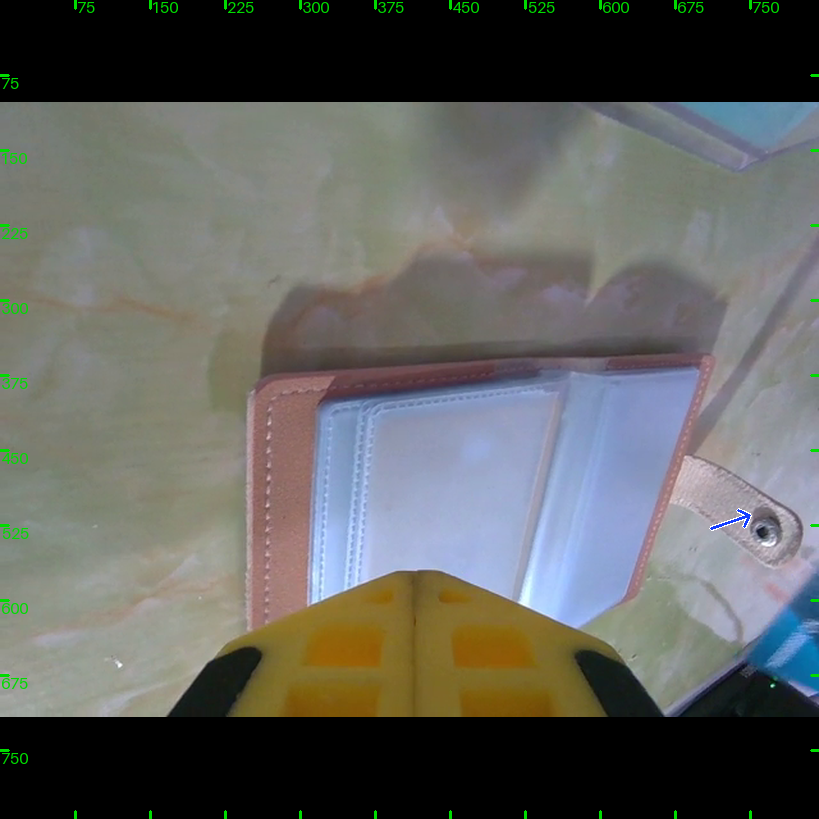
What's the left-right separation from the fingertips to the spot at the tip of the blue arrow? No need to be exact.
right: 12 cm
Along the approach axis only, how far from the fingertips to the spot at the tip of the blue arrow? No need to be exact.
7 cm
